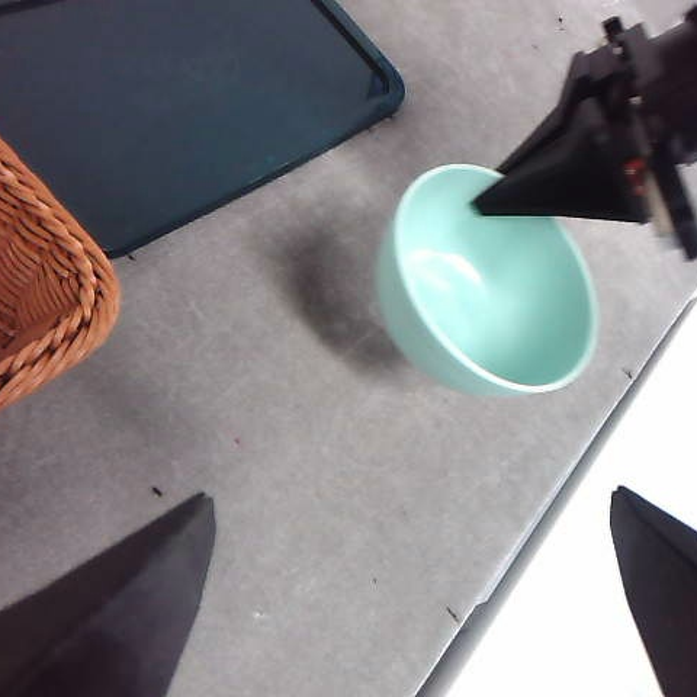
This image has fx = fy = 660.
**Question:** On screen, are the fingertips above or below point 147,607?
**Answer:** Above.

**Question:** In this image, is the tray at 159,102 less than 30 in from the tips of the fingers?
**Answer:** Yes.

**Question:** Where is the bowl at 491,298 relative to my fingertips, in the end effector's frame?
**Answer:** Right: 1.7 in; down: 1.4 in; forward: 10.4 in.

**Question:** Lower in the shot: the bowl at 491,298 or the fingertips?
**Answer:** The fingertips.

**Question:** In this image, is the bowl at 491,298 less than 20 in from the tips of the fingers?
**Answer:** Yes.

